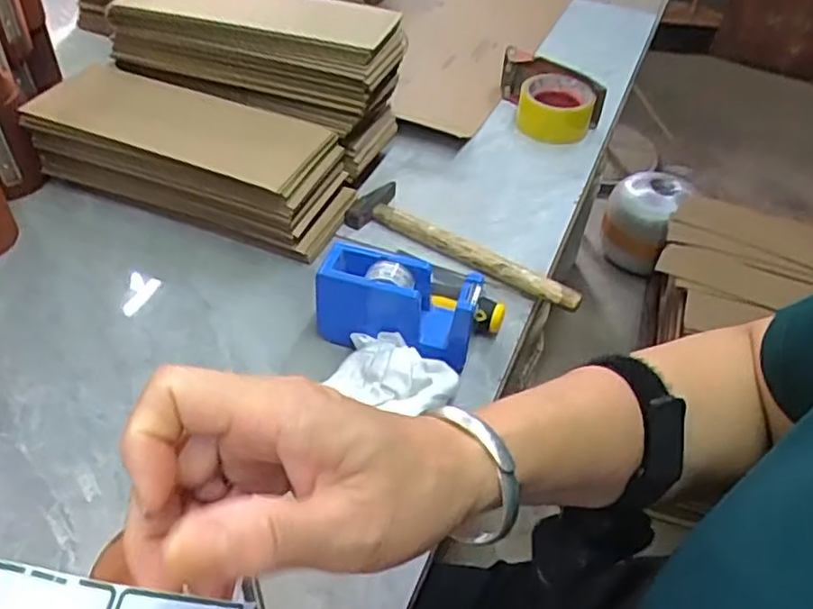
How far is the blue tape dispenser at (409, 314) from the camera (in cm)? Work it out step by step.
Edges: (314, 286), (473, 323)
True size ≈ 13.5 cm
Size in the image = √((473 − 314)² + (323 − 286)²) = 163 px
Focal length ≈ 680 px
Depth = focal length × true size ÷ size in the image = 680 × 13.5 ÷ 163 = 56.3 cm
